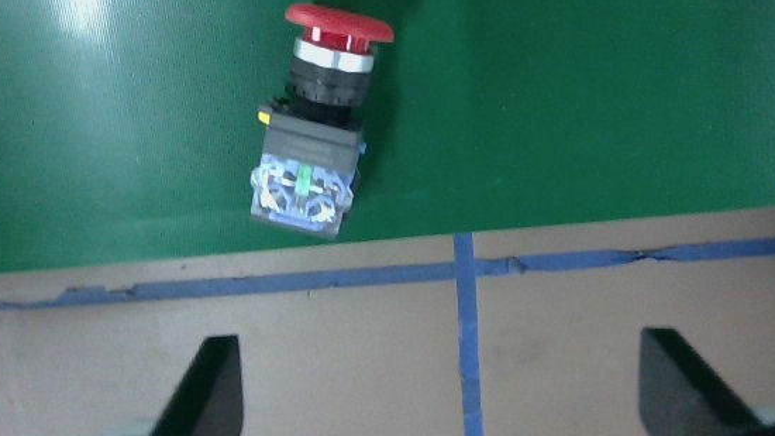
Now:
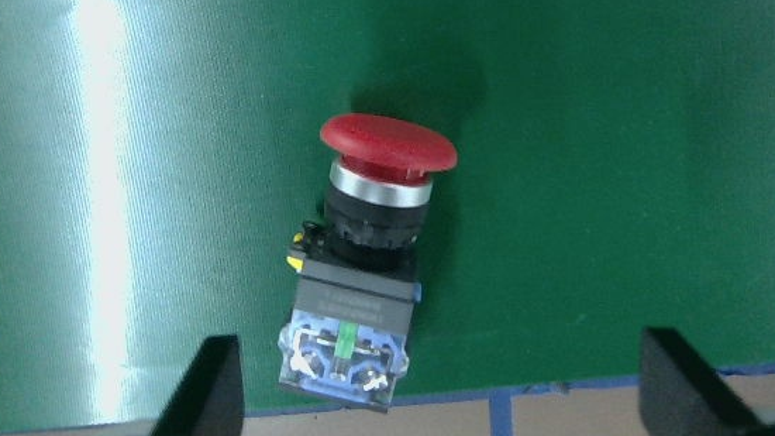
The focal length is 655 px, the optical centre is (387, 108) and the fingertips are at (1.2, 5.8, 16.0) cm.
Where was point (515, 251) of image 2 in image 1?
[447, 125]
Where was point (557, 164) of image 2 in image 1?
[480, 52]
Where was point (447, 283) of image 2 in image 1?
[390, 151]
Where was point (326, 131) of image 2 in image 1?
[289, 11]
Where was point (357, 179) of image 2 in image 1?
[313, 49]
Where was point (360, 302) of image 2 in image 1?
[314, 147]
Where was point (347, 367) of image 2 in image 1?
[304, 202]
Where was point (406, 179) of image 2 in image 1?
[352, 48]
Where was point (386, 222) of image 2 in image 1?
[335, 82]
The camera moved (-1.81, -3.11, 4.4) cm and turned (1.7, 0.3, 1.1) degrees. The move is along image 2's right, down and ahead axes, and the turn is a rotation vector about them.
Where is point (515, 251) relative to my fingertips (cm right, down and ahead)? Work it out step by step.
Match in image 1: (447, 125)
Lens distortion: small
With the camera's turn undone = (447, 125) rotated by (-1.7, -0.3, -1.1) degrees = (444, 143)
Parallax in y = 143 - 251 = -108 px
Pixels from centre = 143 - 108 = 35 px
Depth = (focal length · move down - pixels from centre · move ahead) / parallax = (655 · (-3.11) - 35 · 4.4) / (-108) = (-2037.05 - 154) / (-108) = -2191.05 / (-108) = 20.3 cm
Right of the camera = (x - centre x) · depth / focal length = (515 - 387) · 20.3 / 655 = 4.0 cm
Down from the camera = (y - centre y) · depth / focal length = (251 - 108) · 20.3 / 655 = 4.4 cm
From the fingertips = (right, down, depth) - fingertips = (4.0, 4.4, 20.3) - (1.2, 5.8, 16.0) = (2.8, -1.4, 4.3) cm
Would the fingertips close on that exact spot? no
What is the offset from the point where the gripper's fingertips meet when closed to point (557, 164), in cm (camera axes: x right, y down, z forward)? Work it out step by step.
Match in image 1: (480, 52)
Lens distortion: small
With the camera's turn undone = (480, 52) rotated by (-1.7, -0.3, -1.1) degrees = (475, 70)
Parallax in y = 70 - 164 = -94 px
Pixels from centre = 70 - 108 = -38 px
Depth = (focal length · move down - pixels from centre · move ahead) / parallax = (655 · (-3.11) - (-38) · 4.4) / (-94) = (-2037.05 - (-167.2)) / (-94) = -1869.85 / (-94) = 19.9 cm
Right of the camera = (x - centre x) · depth / focal length = (557 - 387) · 19.9 / 655 = 5.2 cm
Down from the camera = (y - centre y) · depth / focal length = (164 - 108) · 19.9 / 655 = 1.7 cm
From the fingertips = (right, down, depth) - fingertips = (5.2, 1.7, 19.9) - (1.2, 5.8, 16.0) = (4.0, -4.1, 3.9) cm
Would the fingertips close on that exact spot? no
